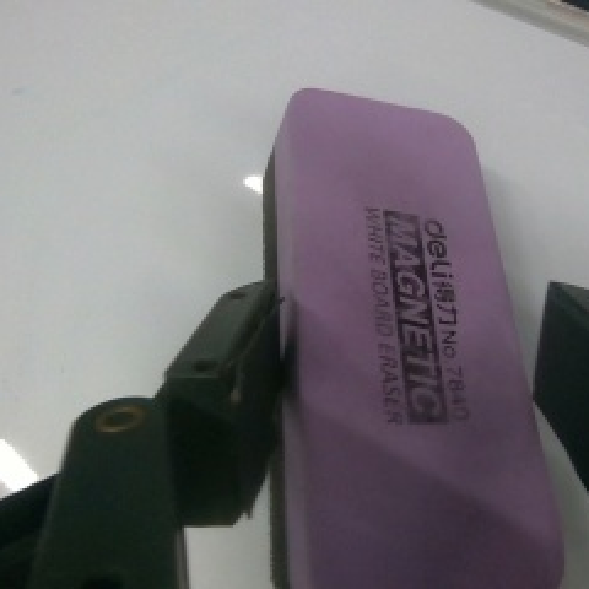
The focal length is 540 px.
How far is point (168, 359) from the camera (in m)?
0.149
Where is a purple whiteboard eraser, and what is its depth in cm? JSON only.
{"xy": [418, 496], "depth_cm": 8.2}
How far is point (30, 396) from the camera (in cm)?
14.8
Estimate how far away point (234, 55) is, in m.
0.192
